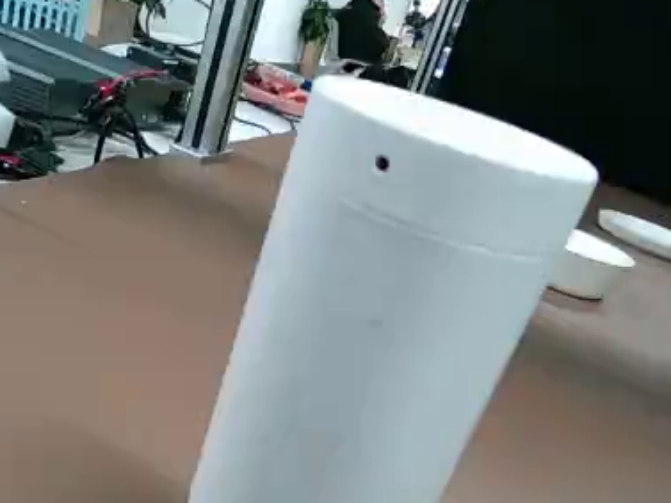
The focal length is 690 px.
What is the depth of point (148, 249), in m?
0.506
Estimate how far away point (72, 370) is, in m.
0.343
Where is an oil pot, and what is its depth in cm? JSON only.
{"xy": [385, 333], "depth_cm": 13.1}
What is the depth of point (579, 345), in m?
0.582
